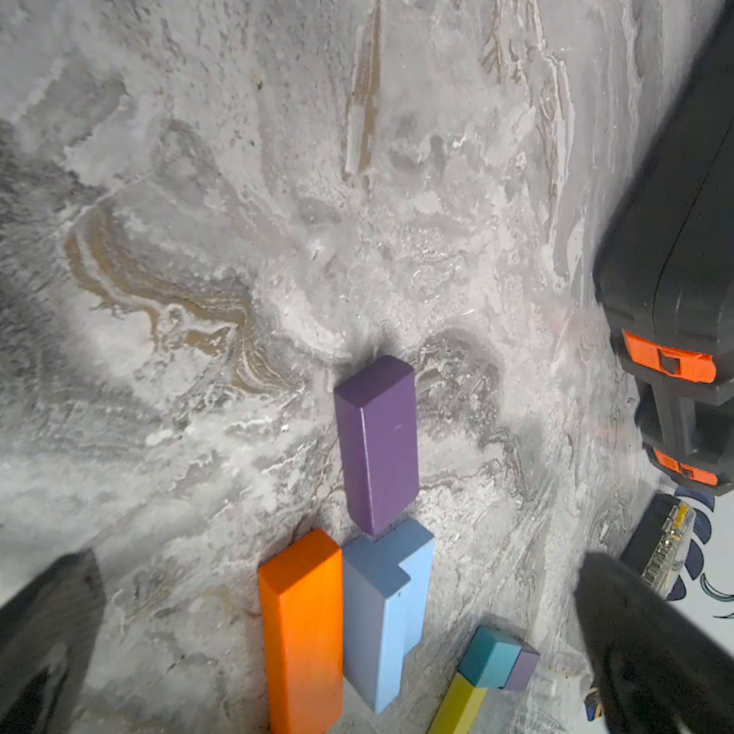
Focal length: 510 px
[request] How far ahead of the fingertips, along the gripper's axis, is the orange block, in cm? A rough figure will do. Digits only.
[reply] 5
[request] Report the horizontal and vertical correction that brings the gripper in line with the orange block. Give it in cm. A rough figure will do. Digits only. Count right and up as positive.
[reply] (-1, -10)
